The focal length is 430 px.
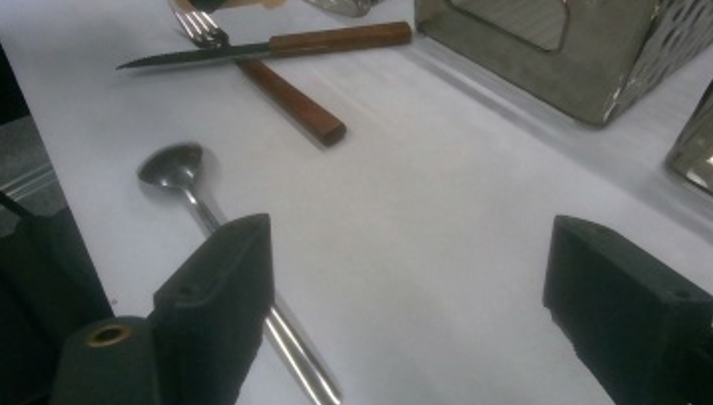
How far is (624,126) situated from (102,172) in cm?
29.5

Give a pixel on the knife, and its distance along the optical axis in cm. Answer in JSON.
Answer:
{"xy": [277, 44], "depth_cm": 30.0}

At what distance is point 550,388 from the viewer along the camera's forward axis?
0.15 m

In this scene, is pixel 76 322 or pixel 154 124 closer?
pixel 76 322

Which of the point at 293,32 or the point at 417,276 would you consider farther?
the point at 293,32

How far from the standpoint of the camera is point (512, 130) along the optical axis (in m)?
0.24

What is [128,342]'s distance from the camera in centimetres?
6.5

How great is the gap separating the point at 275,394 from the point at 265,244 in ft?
0.31

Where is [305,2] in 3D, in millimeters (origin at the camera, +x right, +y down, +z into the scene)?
(-41, -160, 352)

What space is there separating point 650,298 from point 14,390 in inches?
10.71

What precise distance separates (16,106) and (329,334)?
4.500 ft

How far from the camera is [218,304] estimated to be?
71 mm

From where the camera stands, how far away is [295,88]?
267 millimetres

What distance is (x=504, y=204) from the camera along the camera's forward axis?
20.8 cm

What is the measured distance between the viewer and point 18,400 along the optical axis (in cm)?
21.0

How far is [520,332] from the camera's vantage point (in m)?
0.17

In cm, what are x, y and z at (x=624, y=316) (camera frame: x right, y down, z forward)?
(4.6, 2.0, 7.3)

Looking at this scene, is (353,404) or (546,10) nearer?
(353,404)
